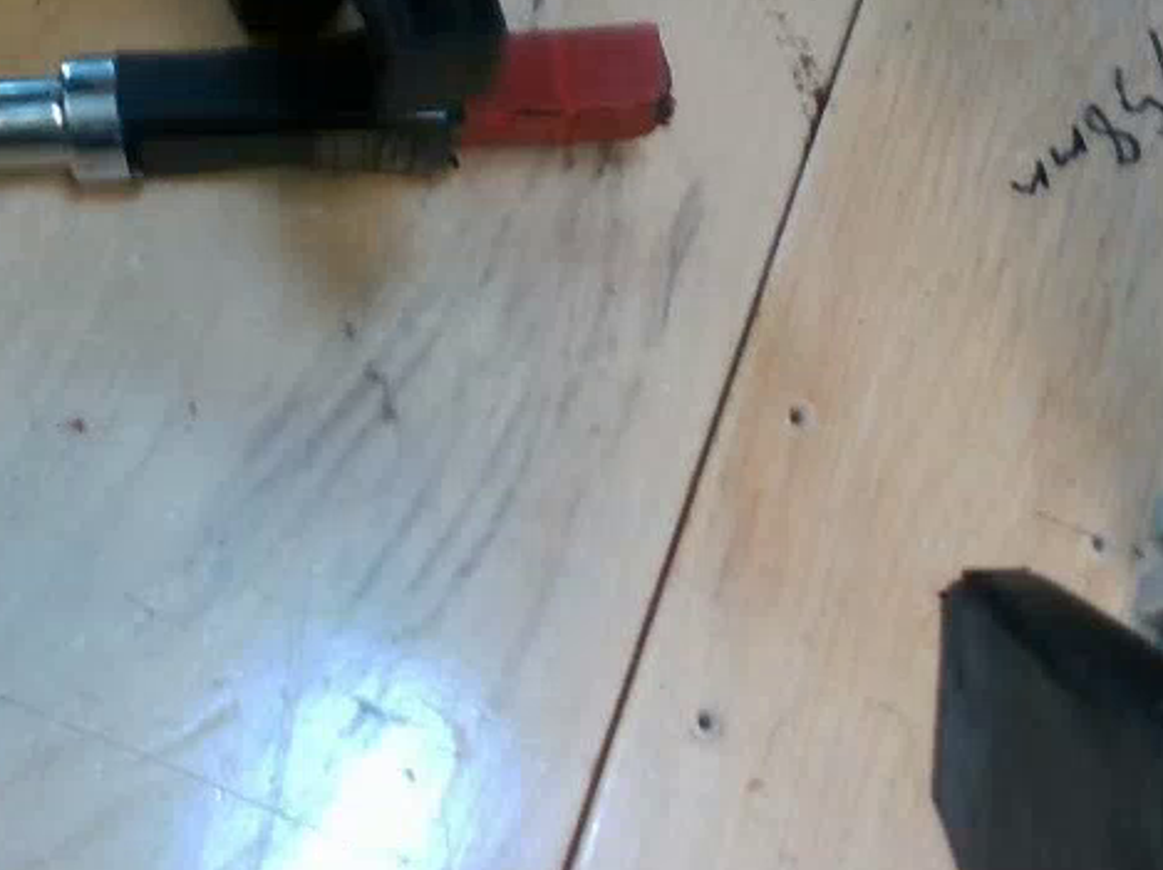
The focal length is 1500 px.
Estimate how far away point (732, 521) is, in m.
0.318
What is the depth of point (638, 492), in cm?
31.8
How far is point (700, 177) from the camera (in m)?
0.349
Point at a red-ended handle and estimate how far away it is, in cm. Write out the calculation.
Location: (598, 83)
Edges: (559, 30), (567, 141)
Span in pixels = sqrt((567 - 559)**2 + (141 - 30)**2) = 111 px
Real span ~ 2.4 cm
Depth = focal length * real span / span in pixels = 1500 * 2.4 / 111 = 32.4 cm
